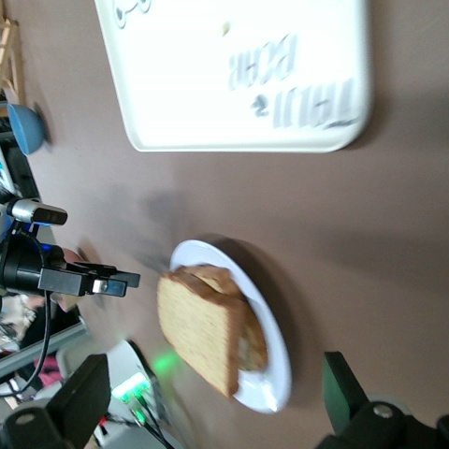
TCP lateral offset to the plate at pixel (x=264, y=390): Right: 4.0 centimetres.
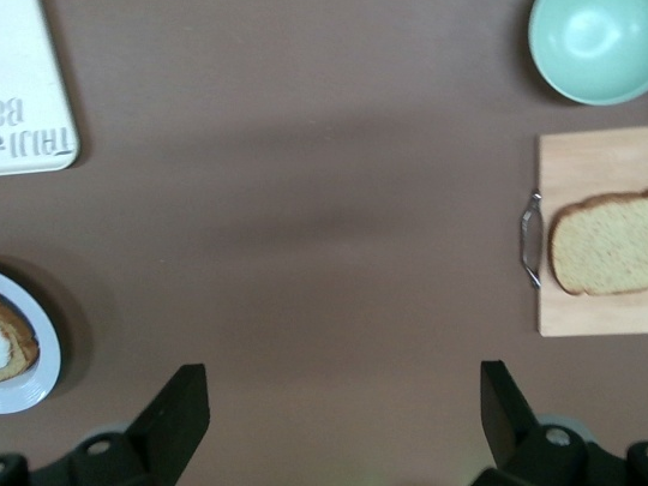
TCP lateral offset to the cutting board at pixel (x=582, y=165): Right: 23.0 centimetres.
